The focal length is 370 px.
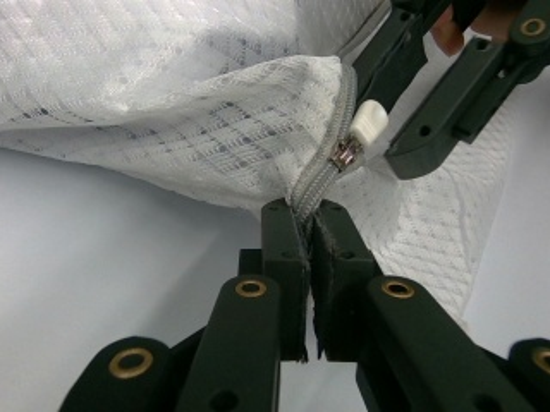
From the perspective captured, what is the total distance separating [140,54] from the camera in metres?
0.131

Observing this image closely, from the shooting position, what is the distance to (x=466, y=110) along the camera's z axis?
0.122m

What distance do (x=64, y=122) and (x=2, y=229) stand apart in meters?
0.048

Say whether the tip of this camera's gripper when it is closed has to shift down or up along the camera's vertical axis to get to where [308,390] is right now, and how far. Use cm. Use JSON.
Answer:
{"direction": "down", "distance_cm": 5.5}

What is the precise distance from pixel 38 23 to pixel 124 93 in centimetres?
3.7

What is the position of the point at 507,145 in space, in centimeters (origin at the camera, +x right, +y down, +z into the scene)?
(12.7, -3.3, 20.4)

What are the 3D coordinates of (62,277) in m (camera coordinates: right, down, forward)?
(-0.077, 0.026, 0.132)

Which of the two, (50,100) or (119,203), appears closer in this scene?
(50,100)

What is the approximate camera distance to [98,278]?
0.134 meters

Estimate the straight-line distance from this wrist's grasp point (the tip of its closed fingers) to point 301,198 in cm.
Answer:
1.5

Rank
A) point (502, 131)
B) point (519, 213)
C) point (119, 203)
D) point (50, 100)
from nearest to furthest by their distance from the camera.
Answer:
1. point (50, 100)
2. point (119, 203)
3. point (519, 213)
4. point (502, 131)

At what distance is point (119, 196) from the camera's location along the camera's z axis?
0.504ft

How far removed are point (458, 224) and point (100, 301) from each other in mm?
152

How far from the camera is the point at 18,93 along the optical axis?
0.128 metres

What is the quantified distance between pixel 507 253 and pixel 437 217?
0.034m

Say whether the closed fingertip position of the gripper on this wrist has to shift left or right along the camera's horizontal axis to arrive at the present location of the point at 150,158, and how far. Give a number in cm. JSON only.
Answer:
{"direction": "left", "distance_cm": 5.3}

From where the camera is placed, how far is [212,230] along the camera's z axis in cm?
15.2

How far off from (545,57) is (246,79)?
0.103m

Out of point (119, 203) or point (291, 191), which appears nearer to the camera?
point (291, 191)

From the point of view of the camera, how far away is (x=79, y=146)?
0.474 ft

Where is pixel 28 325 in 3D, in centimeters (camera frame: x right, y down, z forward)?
(-8.3, 4.0, 12.3)

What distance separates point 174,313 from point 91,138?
74mm

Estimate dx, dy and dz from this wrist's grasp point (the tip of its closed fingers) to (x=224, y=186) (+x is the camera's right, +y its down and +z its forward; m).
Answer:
(-0.024, -0.014, 0.009)

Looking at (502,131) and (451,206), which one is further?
(502,131)

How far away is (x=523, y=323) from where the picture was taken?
15.0cm

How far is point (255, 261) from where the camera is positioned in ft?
0.286

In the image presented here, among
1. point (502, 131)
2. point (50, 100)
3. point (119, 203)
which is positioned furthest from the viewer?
point (502, 131)
